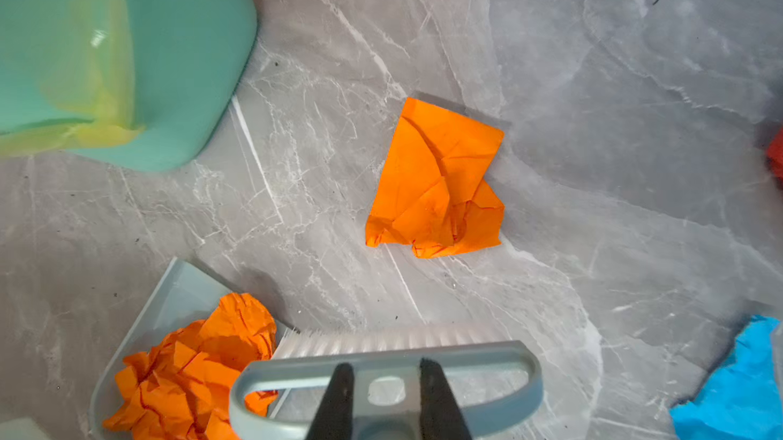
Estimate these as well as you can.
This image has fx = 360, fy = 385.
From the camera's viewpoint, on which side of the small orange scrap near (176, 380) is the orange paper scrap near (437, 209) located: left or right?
right

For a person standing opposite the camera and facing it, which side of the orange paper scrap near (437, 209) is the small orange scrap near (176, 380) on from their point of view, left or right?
right

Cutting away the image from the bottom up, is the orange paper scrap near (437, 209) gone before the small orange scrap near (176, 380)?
no

